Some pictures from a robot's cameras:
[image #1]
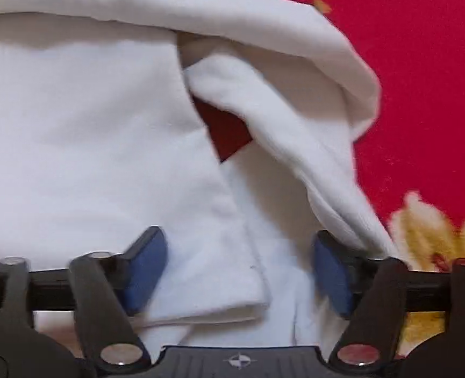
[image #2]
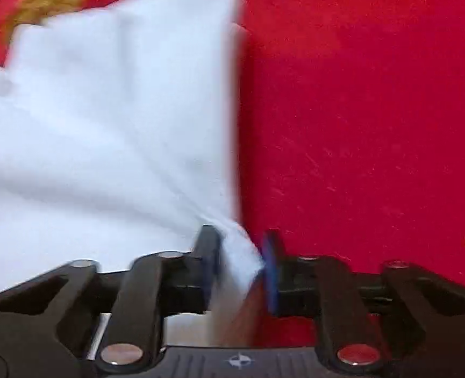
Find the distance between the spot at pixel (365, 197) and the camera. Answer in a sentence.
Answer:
The spot at pixel (365, 197) has a depth from the camera of 17.9 centimeters.
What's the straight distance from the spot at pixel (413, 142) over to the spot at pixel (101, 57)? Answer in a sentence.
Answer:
From the spot at pixel (413, 142) to the spot at pixel (101, 57) it is 17.7 centimeters.
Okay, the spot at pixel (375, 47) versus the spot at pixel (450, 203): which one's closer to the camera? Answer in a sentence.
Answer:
Of the spot at pixel (375, 47) and the spot at pixel (450, 203), the one in front from the camera's view is the spot at pixel (450, 203).
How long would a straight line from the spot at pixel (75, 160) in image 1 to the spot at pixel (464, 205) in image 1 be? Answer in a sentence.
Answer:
The segment joining the spot at pixel (75, 160) in image 1 and the spot at pixel (464, 205) in image 1 has a length of 19.8 centimeters.
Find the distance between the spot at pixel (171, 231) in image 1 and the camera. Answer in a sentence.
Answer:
The z-distance from the camera to the spot at pixel (171, 231) in image 1 is 15.1 centimeters.
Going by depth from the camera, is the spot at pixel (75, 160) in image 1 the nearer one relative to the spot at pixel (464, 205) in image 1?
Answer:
yes
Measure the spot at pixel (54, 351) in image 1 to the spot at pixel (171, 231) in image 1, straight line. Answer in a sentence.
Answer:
Going straight from the spot at pixel (54, 351) in image 1 to the spot at pixel (171, 231) in image 1 covers 9.4 centimeters.
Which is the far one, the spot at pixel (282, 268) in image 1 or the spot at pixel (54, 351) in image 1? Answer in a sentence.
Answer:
Between the spot at pixel (282, 268) in image 1 and the spot at pixel (54, 351) in image 1, the one lying at greater depth is the spot at pixel (282, 268) in image 1.
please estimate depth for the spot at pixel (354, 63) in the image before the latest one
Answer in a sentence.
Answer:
The z-distance from the camera to the spot at pixel (354, 63) in the image before the latest one is 15.3 centimeters.
